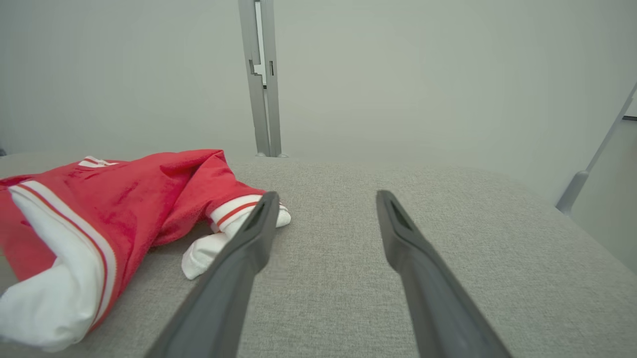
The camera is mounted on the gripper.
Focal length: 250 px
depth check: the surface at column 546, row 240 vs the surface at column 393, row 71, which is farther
The farther one is the surface at column 393, row 71.
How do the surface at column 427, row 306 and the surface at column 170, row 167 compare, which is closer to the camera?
The surface at column 427, row 306 is nearer the lens.
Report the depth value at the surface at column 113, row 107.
It's roughly 71.2cm from the lens.
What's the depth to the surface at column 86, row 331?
Somewhere near 15.6cm.
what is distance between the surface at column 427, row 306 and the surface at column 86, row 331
About 21.9cm.
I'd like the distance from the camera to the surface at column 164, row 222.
About 21.9cm.
